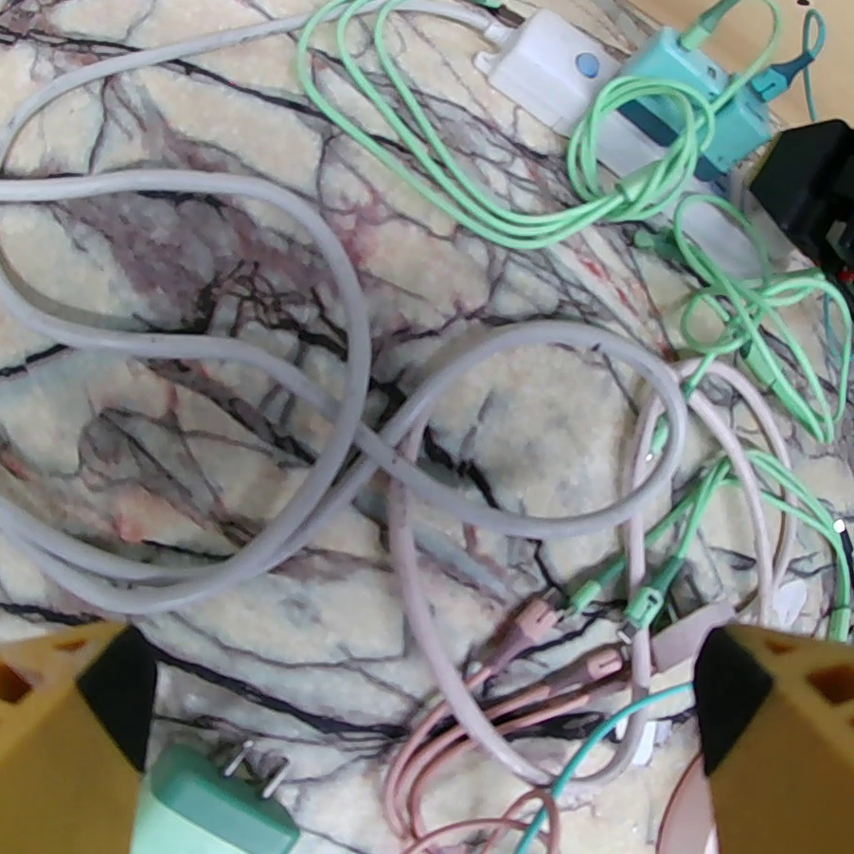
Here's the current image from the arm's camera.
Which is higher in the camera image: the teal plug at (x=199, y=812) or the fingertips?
The fingertips.

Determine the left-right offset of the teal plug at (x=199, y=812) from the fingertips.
53 millimeters to the left.

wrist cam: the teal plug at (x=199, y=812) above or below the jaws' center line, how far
75 millimeters down.

